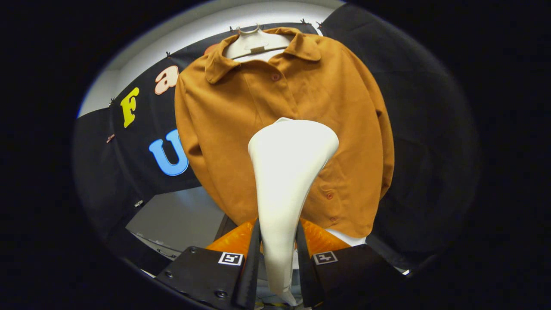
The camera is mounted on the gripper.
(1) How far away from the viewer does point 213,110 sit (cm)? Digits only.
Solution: 22.4
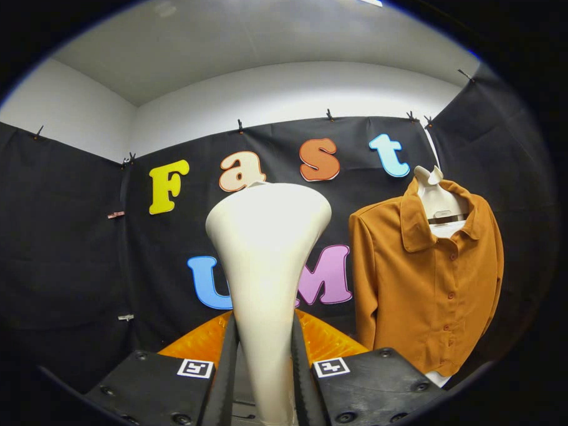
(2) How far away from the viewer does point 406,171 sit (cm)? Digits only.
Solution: 93.0
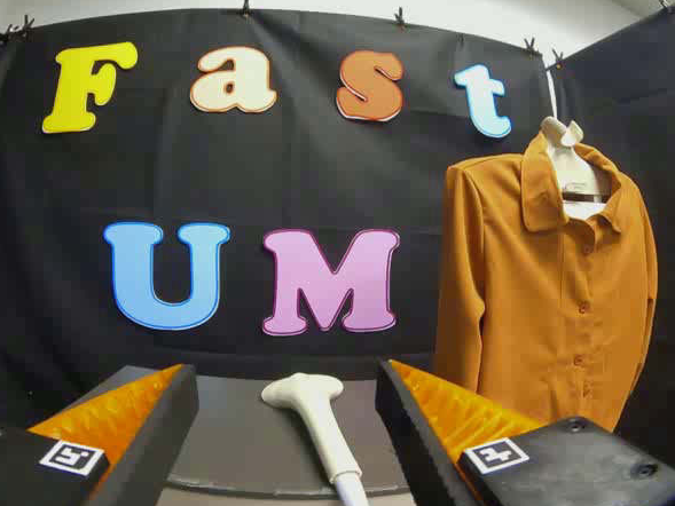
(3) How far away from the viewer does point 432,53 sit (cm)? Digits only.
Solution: 103.4
